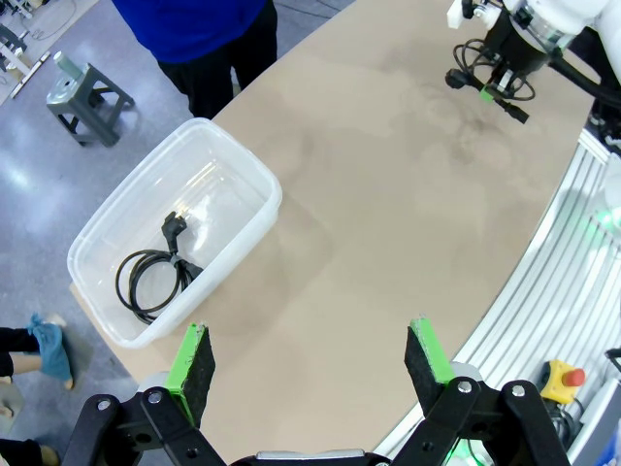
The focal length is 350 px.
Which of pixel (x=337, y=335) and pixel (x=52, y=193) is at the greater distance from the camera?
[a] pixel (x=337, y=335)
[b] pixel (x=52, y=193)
b
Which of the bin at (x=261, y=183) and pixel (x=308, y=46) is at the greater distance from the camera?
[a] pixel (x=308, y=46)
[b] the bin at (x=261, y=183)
a
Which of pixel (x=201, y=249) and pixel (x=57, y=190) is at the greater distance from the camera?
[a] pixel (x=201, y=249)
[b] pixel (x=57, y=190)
b
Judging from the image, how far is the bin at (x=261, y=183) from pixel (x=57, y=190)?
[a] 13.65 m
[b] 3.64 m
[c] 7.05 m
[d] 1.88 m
d
